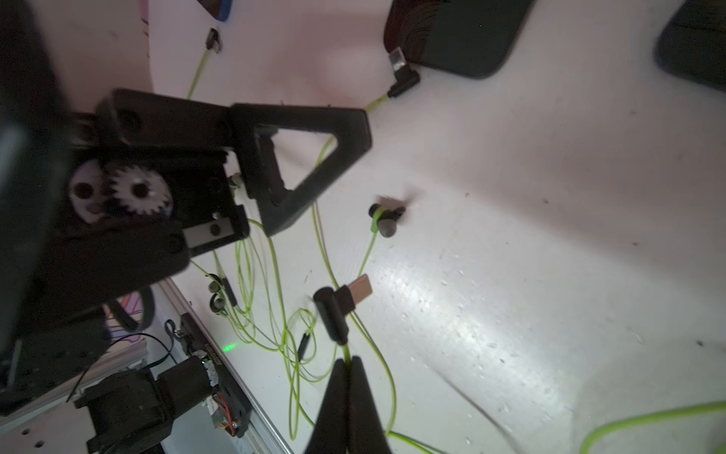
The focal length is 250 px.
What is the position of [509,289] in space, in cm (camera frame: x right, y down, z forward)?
(8.9, 3.3, 14.1)

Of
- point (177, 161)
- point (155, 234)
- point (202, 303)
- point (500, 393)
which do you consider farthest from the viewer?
point (202, 303)

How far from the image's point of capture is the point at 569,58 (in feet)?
0.372

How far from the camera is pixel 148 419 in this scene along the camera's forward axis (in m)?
0.313

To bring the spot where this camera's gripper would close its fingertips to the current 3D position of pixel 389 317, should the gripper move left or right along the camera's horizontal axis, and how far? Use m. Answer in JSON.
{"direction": "right", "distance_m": 0.029}

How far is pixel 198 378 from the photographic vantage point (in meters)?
0.373

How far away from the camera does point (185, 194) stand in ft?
0.430

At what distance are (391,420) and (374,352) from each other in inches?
5.91

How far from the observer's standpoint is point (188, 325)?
42.4 centimetres

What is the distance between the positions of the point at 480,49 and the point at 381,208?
95 millimetres

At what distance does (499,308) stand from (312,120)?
0.139 metres

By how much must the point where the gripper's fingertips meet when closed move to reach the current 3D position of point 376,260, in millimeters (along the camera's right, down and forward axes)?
(19, -27, 96)

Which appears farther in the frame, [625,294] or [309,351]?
[309,351]

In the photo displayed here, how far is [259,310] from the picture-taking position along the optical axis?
0.991 ft

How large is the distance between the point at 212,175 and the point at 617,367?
22.5 centimetres

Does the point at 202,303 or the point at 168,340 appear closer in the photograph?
the point at 202,303

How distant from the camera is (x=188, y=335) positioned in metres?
0.428

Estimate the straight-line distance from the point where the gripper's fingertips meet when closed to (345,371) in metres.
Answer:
0.013

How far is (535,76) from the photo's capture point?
121 millimetres

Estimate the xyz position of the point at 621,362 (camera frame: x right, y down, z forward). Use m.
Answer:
(0.126, 0.059, 0.118)

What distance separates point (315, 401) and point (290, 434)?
7.9 centimetres

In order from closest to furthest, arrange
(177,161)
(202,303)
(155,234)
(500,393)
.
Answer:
(155,234) < (177,161) < (500,393) < (202,303)

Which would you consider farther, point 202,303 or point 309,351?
point 202,303

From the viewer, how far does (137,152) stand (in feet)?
0.354

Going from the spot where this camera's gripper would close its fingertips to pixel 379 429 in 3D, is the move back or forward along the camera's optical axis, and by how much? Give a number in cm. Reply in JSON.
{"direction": "back", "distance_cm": 3.4}

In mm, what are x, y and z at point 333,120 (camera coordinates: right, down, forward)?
(-7, -42, 108)

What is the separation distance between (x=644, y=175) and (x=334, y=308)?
0.137 m
